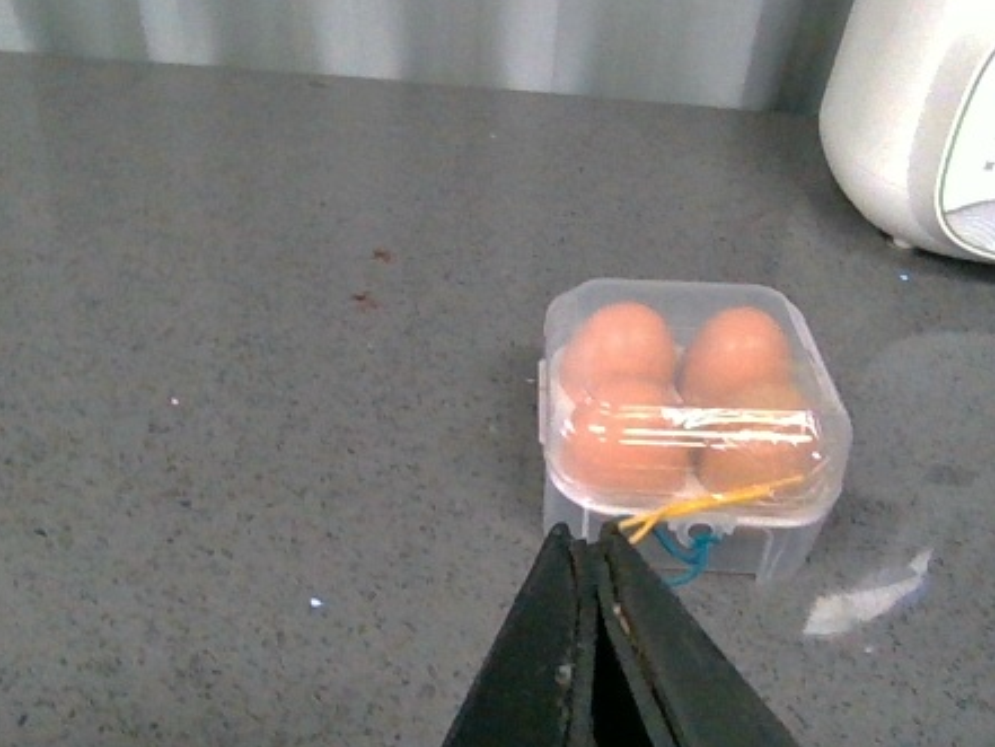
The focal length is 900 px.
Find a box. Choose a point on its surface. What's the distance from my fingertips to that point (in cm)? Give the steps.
Where the fingertips would meet: pixel (569, 557), depth ~ 10.2 cm
Box: pixel (696, 427), depth ~ 29.0 cm
Ahead = object depth - fingertip depth = 29.0 - 10.2 = 18.8 cm
Right of the fingertips ~ 5.7 cm
Down from the fingertips ~ -0.2 cm
Straight-line distance = sqrt(ahead**2 + right**2 + down**2) = sqrt(18.8**2 + 5.7**2 + (-0.2)**2) = 19.6 cm
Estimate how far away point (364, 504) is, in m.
0.333
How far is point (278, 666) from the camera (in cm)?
27.4
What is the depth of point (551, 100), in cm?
71.7
